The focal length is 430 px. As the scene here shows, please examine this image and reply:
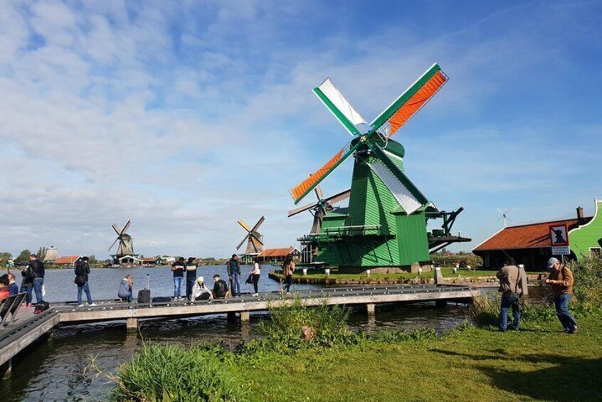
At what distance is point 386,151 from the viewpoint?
1602 inches

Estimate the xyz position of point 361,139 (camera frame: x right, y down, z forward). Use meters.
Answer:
(5.60, -5.69, 39.12)

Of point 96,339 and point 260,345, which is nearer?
point 260,345

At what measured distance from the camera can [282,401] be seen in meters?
6.57

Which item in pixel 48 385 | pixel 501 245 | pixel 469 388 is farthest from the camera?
pixel 501 245

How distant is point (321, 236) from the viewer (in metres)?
43.9

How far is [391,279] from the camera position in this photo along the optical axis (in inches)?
1374

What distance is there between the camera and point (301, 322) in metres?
11.4

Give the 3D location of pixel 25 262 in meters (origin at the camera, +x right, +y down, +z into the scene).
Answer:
(-10.30, 2.31, 15.89)

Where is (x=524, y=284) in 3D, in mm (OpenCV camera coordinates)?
(5975, 2242, 11359)

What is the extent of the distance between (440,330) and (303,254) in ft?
176

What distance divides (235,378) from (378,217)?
1372 inches

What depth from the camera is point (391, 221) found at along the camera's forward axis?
40.4m

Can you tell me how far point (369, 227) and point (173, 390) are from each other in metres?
35.0

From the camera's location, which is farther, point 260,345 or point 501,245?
point 501,245

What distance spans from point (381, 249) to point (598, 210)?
19764 millimetres

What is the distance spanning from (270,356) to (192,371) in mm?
3766

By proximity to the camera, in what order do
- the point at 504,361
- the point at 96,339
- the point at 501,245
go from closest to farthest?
the point at 504,361 < the point at 96,339 < the point at 501,245

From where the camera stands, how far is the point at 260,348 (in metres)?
10.2

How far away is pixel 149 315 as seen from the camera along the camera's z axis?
52.9ft

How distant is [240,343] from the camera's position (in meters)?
13.7

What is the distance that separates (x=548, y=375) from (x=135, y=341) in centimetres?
1272

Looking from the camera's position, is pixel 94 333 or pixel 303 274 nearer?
pixel 94 333
